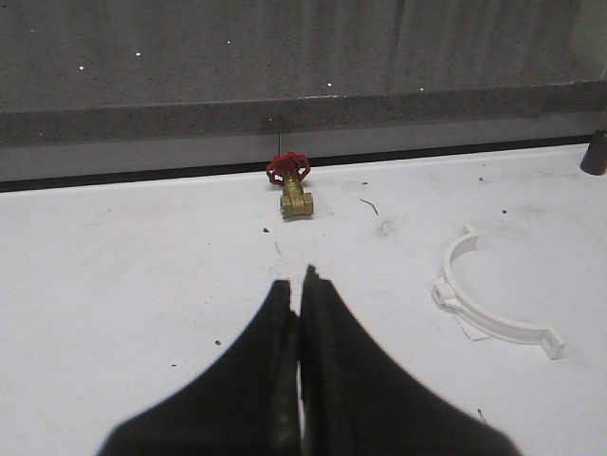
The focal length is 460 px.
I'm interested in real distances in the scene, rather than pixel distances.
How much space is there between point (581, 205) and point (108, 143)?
1.791ft

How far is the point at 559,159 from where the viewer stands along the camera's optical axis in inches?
24.56

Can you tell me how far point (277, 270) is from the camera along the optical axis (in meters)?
0.447

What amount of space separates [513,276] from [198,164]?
1.216 ft

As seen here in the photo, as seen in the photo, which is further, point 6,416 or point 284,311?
point 6,416

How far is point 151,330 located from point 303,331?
0.308m

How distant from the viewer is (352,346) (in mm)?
87

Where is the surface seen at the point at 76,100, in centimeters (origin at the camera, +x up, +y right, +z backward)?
(11.4, -24.5, -50.3)

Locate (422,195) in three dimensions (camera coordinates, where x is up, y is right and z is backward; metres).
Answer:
(0.014, 0.140, -0.550)

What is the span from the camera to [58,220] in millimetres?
493

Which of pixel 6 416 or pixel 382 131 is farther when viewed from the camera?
pixel 382 131

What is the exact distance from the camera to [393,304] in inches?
16.44

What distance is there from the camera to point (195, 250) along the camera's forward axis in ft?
1.524

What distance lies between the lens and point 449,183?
22.48 inches

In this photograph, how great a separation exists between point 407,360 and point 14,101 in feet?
1.542

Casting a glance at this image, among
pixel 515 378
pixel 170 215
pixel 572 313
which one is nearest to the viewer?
pixel 515 378

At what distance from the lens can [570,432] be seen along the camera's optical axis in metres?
0.329

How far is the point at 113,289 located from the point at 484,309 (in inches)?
12.81

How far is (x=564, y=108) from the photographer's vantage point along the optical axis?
0.610 meters

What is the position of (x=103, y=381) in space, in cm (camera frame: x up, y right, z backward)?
(-13.0, -14.9, -35.0)

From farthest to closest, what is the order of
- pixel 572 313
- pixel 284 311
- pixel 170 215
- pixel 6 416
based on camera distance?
pixel 170 215
pixel 572 313
pixel 6 416
pixel 284 311

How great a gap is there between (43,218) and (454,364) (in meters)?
0.427

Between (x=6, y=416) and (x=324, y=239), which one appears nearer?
(x=6, y=416)
